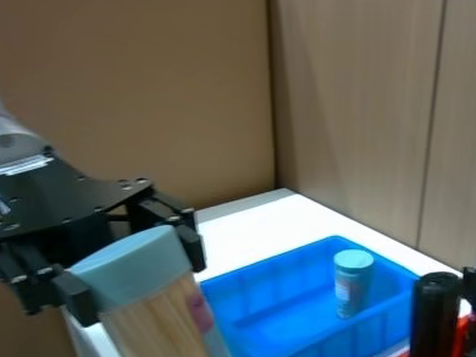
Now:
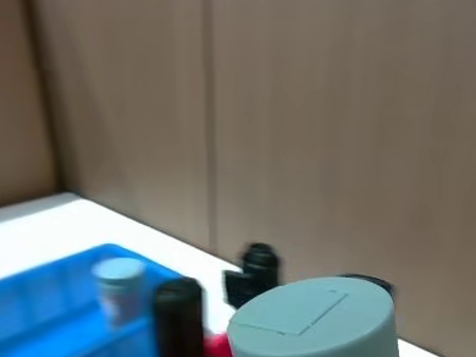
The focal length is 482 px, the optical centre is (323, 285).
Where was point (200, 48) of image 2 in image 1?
[430, 57]
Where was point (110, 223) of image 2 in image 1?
[328, 217]
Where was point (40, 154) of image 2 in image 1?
[266, 155]
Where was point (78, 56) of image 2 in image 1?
[310, 69]
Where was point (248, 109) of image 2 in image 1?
[473, 114]
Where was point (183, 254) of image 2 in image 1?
[391, 249]
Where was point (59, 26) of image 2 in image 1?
[296, 44]
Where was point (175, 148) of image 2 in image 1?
[392, 150]
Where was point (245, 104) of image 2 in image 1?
[471, 109]
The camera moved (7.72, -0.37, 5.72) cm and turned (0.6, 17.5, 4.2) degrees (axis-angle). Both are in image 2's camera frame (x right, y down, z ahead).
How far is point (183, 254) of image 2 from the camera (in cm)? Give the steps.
Same point in image 1: (391, 249)
Lens distortion: small
Corrected for the turn = (391, 249) rotated by (-0.6, -17.5, -4.2) degrees = (240, 254)
Parallax in x = 240 − 183 = 57 px
Pixels from centre = 240 − 323 = -83 px
Depth = (focal length × move right − pixels from centre × move ahead) ÷ parallax = (482 × 7.72 − (-83) × 5.72) ÷ 57 = (3721.04 − (-474.76)) ÷ 57 = 4195.8 ÷ 57 = 73.6 cm
